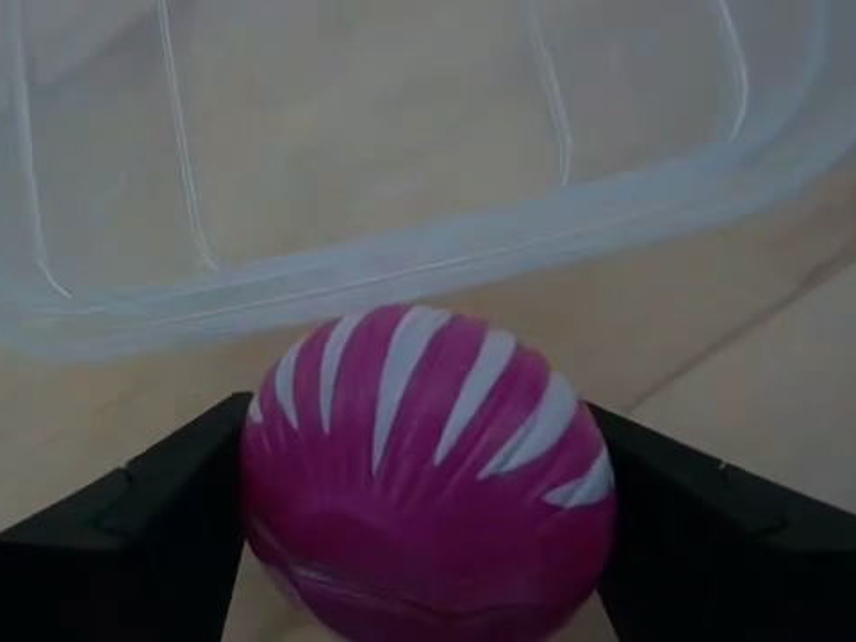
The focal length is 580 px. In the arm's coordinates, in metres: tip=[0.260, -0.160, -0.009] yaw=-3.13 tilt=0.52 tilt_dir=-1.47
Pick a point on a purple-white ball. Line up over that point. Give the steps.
Purple-white ball: at (427, 471)
Where the gripper would land: (403, 426)
Offset right in the image ≈ 0.002 m
Offset up in the image ≈ -0.005 m
Image right, in the arm's axes = (cos(yaw), sin(yaw)) = (cos(-3.13), sin(-3.13)) = (-1.000, -0.012)
Image up, in the arm's axes = (-sin(yaw), cos(yaw)) = (0.012, -1.000)
Move = offset right · image right + offset up · image up = 0.002 · (-1.000, -0.012) + (-0.005) · (0.012, -1.000) = (-0.002, 0.005) m
New position = tip + move = (0.260, -0.160) + (-0.002, 0.005) = (0.258, -0.155) m
Distance to move = √((-0.002)² + 0.005²) = 0.005 m
Lined up before the move (within 0.02 m)? 0.005 < 0.02, so yes
